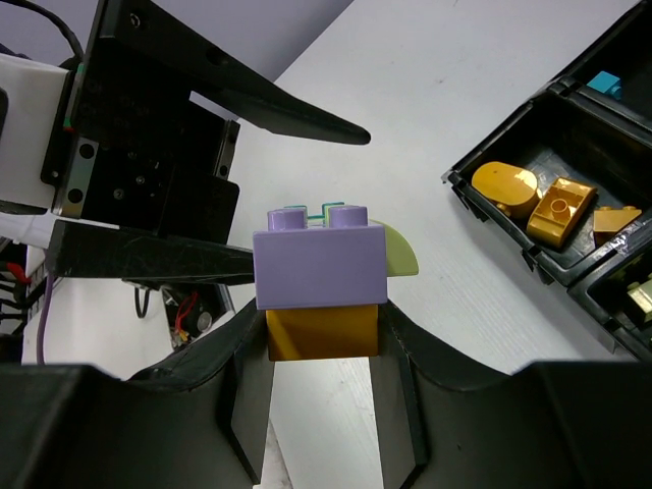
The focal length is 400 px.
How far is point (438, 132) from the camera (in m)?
0.487
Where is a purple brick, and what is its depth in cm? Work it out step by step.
Pixel: (307, 267)
Edge pixels: (254, 260), (385, 254)
Apparent span = sqrt((385 - 254)^2 + (260 - 254)^2) = 131 px
Actual span ≈ 3.4 cm
Depth = focal length * actual span / apparent span = 400 * 3.4 / 131 = 10.4 cm
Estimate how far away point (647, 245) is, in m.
0.264
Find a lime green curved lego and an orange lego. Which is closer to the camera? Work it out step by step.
Lime green curved lego: pixel (401, 259), depth ≈ 12.9 cm
Orange lego: pixel (564, 203), depth ≈ 35.6 cm
Comparison: 12.9 < 35.6
Answer: lime green curved lego
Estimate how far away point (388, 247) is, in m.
0.127
